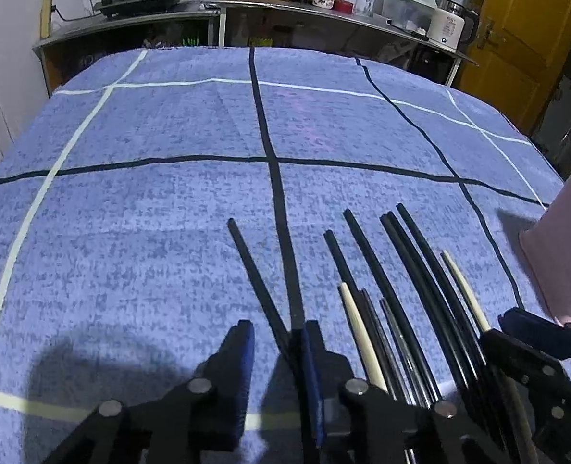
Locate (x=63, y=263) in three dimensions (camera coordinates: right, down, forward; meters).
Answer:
(-0.117, 0.015, 0.123)

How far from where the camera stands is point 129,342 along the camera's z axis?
109 millimetres

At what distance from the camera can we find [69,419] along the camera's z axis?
0.08 metres

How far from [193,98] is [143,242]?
0.561ft

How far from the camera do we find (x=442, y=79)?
3.714 ft

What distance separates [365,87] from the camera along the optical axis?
0.34 metres

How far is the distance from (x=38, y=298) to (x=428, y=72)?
1731 millimetres

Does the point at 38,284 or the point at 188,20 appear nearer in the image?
the point at 38,284

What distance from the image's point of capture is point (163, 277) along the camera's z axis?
0.13 metres

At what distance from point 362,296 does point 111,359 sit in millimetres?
123

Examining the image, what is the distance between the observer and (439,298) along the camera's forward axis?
14.9 centimetres

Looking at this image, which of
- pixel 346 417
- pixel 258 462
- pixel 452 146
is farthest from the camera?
pixel 452 146

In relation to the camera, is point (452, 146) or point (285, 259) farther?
point (452, 146)

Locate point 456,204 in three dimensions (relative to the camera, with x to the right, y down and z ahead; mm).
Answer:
(137, -24, 208)

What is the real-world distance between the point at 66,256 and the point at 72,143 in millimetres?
121

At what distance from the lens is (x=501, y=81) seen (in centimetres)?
113.4

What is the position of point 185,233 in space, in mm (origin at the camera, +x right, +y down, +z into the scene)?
(-52, 1, 150)

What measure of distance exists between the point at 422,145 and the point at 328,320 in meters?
0.21

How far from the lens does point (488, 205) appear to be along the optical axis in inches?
8.57

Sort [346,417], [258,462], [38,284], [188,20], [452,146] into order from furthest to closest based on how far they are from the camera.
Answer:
[188,20]
[452,146]
[38,284]
[258,462]
[346,417]

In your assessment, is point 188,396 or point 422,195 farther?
point 422,195

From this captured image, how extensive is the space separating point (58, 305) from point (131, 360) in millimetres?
51

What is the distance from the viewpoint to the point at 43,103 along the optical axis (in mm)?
817
